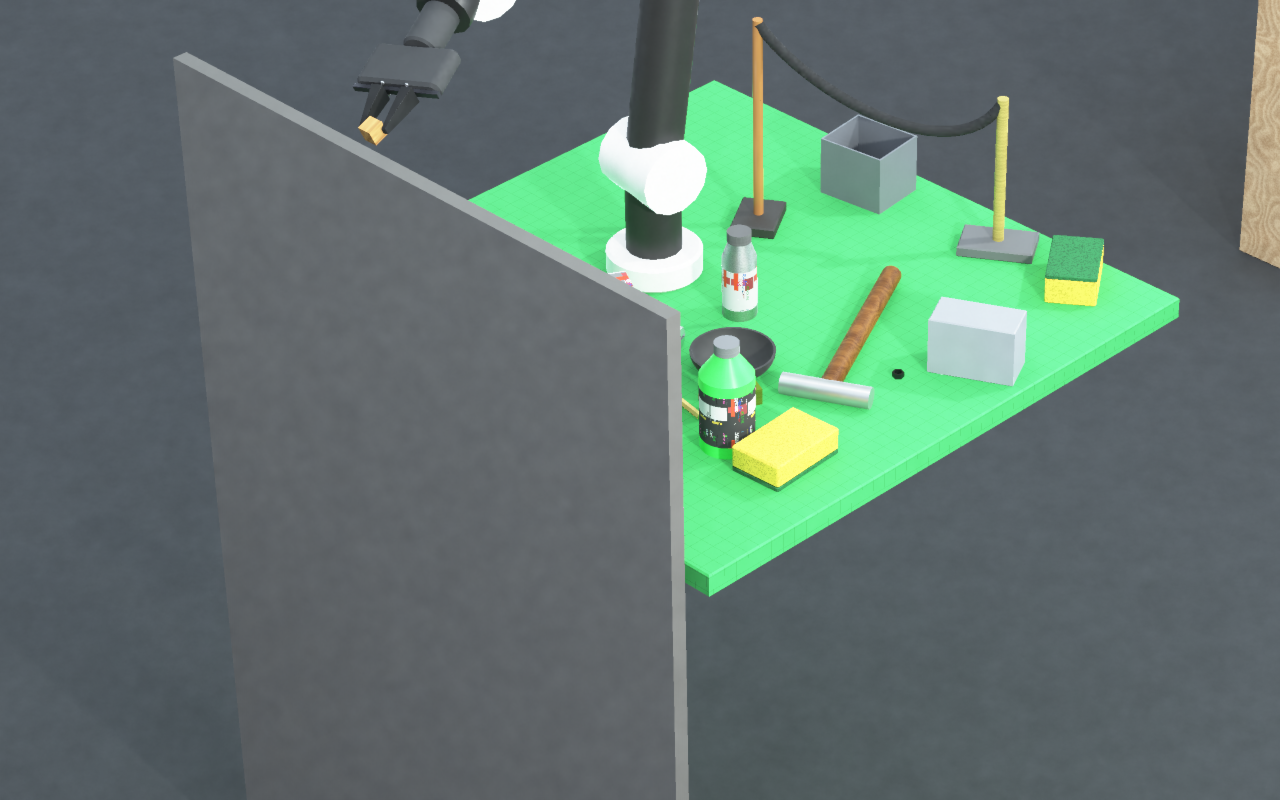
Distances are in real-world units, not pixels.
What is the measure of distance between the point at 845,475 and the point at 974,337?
0.848 feet

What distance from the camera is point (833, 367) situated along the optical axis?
4.472m

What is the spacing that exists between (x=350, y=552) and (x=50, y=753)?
35.38 inches

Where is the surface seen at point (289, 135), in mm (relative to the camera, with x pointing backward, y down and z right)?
(-4311, -301, -398)

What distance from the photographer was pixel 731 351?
430.1cm

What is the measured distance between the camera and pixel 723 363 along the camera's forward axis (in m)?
4.308

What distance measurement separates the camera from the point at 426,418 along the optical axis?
433.8 centimetres

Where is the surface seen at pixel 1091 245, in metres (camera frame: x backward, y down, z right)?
(-4.663, -0.190, 0.555)

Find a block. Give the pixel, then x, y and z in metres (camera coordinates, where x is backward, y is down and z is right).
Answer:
(976, 341), at (-4.457, -0.069, 0.395)

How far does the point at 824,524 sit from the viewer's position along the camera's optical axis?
4288mm

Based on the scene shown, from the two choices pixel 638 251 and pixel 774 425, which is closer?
pixel 774 425

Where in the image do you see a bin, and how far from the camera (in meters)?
[868, 164], 4.788 meters

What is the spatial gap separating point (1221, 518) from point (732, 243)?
1421 millimetres

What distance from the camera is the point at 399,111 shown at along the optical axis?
435.8cm

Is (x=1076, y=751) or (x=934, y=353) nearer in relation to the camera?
(x=934, y=353)

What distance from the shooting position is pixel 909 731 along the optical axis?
528.5 cm

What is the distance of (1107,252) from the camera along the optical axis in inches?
250.01

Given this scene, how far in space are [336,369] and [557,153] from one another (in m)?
2.276
